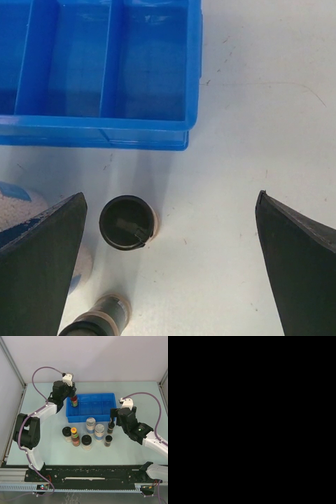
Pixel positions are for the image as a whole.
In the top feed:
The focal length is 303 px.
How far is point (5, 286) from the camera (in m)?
0.078
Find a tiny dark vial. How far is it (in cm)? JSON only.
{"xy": [127, 221], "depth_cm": 22.4}
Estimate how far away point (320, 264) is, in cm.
8.5
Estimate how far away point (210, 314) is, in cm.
30.7
